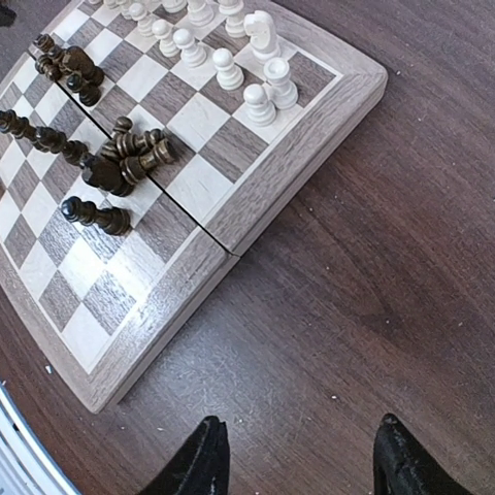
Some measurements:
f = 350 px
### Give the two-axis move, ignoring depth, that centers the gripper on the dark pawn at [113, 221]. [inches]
4.1in left and 1.1in up in the tool frame.

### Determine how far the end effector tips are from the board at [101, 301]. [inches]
Looks like 6.1in.

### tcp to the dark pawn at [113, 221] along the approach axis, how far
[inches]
About 4.2in.

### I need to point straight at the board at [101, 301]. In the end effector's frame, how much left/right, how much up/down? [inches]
Move 4.7in left and 0.8in down.

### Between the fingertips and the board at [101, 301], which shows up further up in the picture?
In the picture, the board at [101, 301] appears further up.

